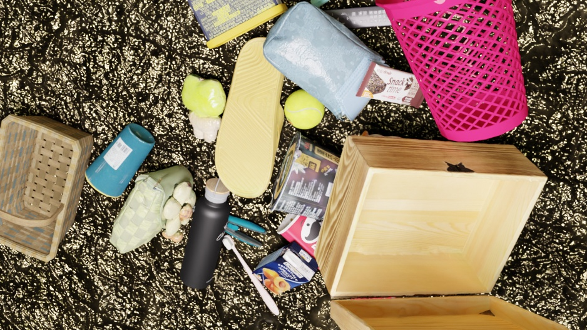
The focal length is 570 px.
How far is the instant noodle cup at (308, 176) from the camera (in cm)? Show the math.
Edges: (299, 131), (275, 210)
Physical size ≈ 13.4 cm
Size in the image = √((299 - 275)² + (210 - 131)²) = 83 px
Distance from the camera = focal length × physical size / size in the image = 570 × 13.4 / 83 = 92.0 cm
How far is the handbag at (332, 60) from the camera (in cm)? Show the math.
Edges: (273, 25), (369, 101)
Physical size ≈ 18.9 cm
Size in the image = √((369 - 273)² + (101 - 25)²) = 122 px
Distance from the camera = focal length × physical size / size in the image = 570 × 18.9 / 122 = 88.3 cm
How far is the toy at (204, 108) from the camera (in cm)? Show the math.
Edges: (207, 78), (207, 142)
Physical size ≈ 10.9 cm
Size in the image = 142 - 78 = 64 px
Distance from the camera = focal length × physical size / size in the image = 570 × 10.9 / 64 = 97.1 cm
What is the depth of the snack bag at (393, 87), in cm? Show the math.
Edges: (359, 87), (423, 98)
Physical size ≈ 9.9 cm
Size in the image = √((423 - 359)² + (98 - 87)²) = 65 px
Distance from the camera = focal length × physical size / size in the image = 570 × 9.9 / 65 = 86.8 cm
